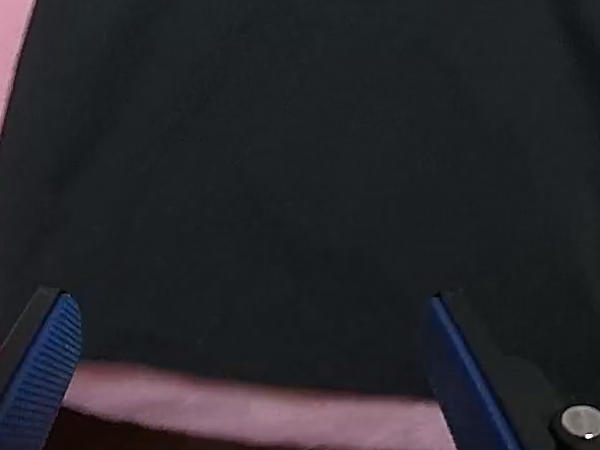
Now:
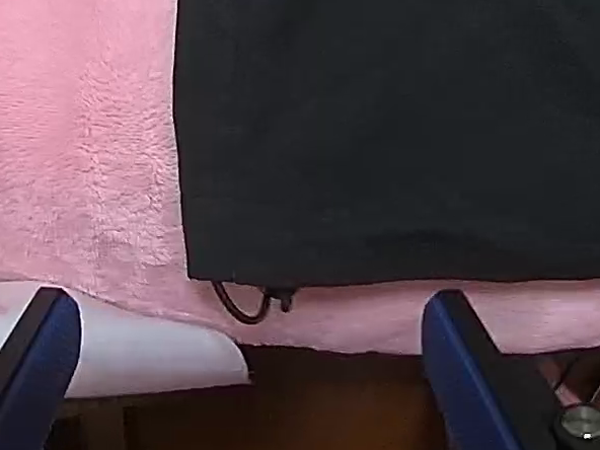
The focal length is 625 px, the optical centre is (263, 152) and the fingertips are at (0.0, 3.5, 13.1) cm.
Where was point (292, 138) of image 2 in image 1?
[60, 253]
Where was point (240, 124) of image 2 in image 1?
[24, 237]
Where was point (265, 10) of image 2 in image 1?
[51, 159]
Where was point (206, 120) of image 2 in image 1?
[2, 230]
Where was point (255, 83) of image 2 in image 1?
[38, 210]
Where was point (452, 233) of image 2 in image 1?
[170, 338]
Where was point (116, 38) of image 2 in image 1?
out of view
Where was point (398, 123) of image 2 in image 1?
[137, 253]
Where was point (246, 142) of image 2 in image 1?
[27, 250]
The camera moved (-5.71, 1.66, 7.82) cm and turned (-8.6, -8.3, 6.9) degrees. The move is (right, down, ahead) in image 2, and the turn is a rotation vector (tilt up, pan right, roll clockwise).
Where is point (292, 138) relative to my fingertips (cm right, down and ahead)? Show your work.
In image 1: (60, 253)
Lens distortion: too large to triangulate
Depth ≈ 19.8 cm
Right of the camera = (x - centre x) × depth / focal length = (292 - 263) × 19.8 / 625 = 0.9 cm
Down from the camera = (y - centre y) × depth / focal length = (138 - 152) × 19.8 / 625 = -0.4 cm
From the fingertips = (right, down, depth) - fingertips = (0.9, -0.4, 19.8) - (0.0, 3.5, 13.1) = (0.9, -3.9, 6.7) cm
If I closed now, would that point be between the fingertips? no
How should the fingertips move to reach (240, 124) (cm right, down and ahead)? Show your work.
In image 1: (24, 237)
Lens distortion: too large to triangulate
Depth ≈ 19.9 cm
Right of the camera = (x - centre x) × depth / focal length = (240 - 263) × 19.9 / 625 = -0.7 cm
Down from the camera = (y - centre y) × depth / focal length = (124 - 152) × 19.9 / 625 = -0.9 cm
From the fingertips = (right, down, depth) - fingertips = (-0.7, -0.9, 19.9) - (0.0, 3.5, 13.1) = (-0.7, -4.4, 6.8) cm
If I closed now, would that point be between the fingertips? no
